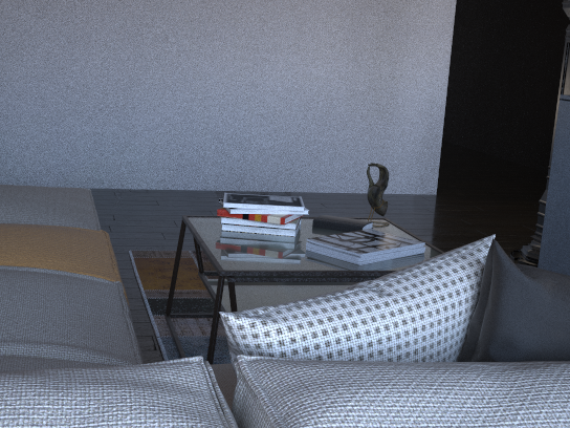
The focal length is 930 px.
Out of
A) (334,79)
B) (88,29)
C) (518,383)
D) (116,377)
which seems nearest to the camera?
(116,377)

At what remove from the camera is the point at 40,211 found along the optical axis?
131 inches

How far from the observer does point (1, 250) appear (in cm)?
259

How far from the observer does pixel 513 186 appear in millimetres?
7212

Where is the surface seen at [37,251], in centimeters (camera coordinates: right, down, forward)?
(-71, 11, 263)

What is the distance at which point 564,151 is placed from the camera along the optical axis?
428 cm

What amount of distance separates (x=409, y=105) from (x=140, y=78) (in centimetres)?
183

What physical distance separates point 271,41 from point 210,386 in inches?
204

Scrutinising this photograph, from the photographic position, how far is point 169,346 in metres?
3.09

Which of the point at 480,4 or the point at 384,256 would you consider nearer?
the point at 384,256

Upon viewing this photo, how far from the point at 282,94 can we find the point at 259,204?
127 inches

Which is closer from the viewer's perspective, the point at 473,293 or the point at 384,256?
the point at 473,293

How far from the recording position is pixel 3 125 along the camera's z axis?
579 cm

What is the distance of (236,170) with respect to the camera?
6.21 metres

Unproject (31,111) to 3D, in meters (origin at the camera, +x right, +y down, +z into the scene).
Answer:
(-1.60, -0.65, 5.82)

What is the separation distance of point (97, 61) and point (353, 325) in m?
4.89

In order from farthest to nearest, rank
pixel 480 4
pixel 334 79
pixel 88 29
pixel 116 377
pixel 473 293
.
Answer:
pixel 480 4
pixel 334 79
pixel 88 29
pixel 473 293
pixel 116 377

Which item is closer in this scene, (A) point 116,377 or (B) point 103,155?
(A) point 116,377

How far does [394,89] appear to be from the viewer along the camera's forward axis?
6.37 metres

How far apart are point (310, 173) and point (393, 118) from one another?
2.23 ft

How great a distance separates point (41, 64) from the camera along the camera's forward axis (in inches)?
227

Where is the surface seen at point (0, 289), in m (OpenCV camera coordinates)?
(-0.68, 0.18, 2.18)

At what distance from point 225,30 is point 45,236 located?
344cm
